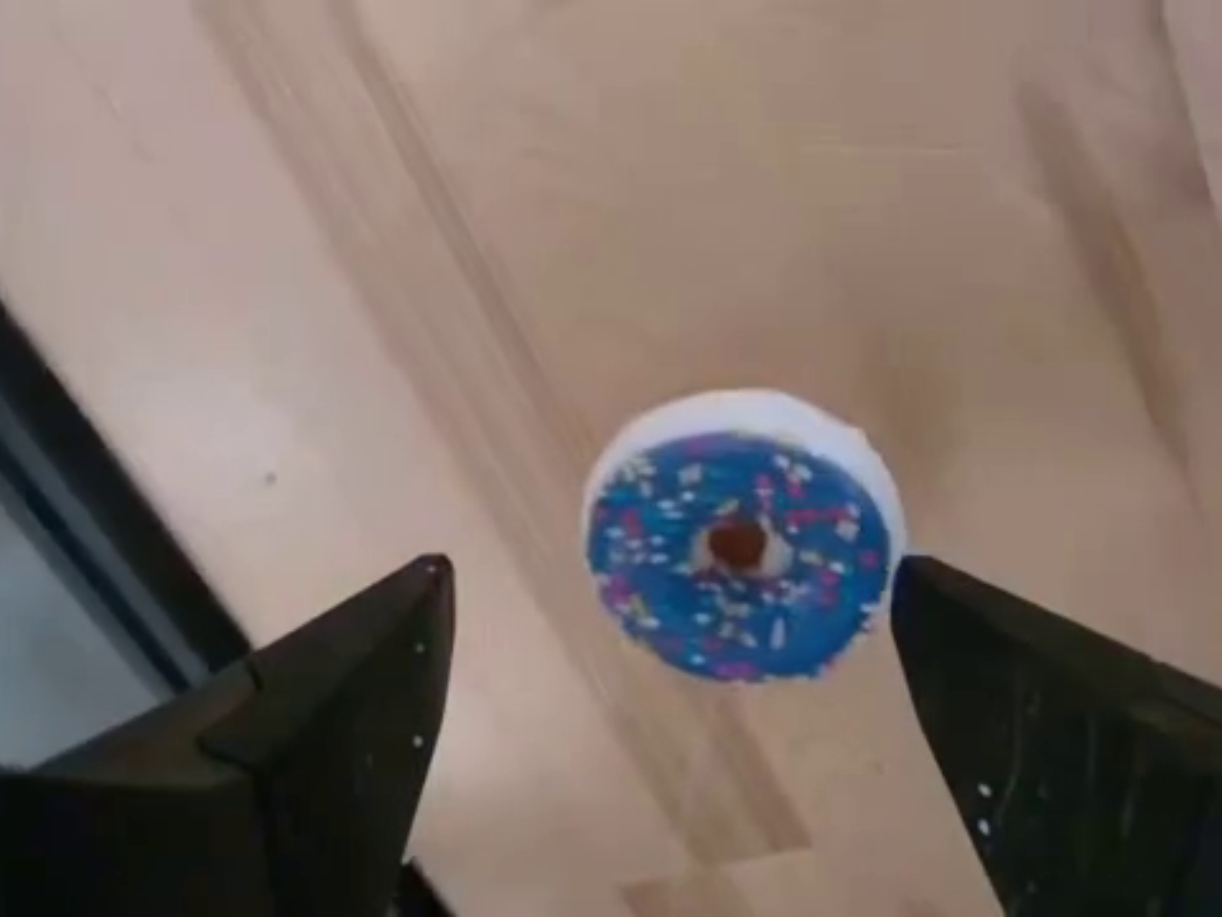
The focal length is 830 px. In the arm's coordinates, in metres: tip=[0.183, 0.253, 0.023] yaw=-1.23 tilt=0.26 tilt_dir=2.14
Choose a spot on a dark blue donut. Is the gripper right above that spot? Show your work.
Dark blue donut: pixel (737, 625)
Where the gripper would land: (710, 548)
Offset right in the picture ≈ 0.005 m
Offset up in the picture ≈ -0.013 m
Picture right, in the arm's axes = (cos(yaw), sin(yaw)) = (cos(-1.23), sin(-1.23)) = (0.334, -0.942)
Picture up, in the arm's axes = (-sin(yaw), cos(yaw)) = (0.942, 0.334)
Move = offset right * picture right + offset up * picture up = 0.005 * (0.334, -0.942) + (-0.013) * (0.942, 0.334) = (-0.011, -0.009) m
Goal = tip + move = (0.183, 0.253) + (-0.011, -0.009) = (0.172, 0.244) m
Length of the move = sqrt((-0.011)^2 + (-0.009)^2) = 0.014 m
Lined up (within 0.02 m)? 0.014 < 0.02, so yes
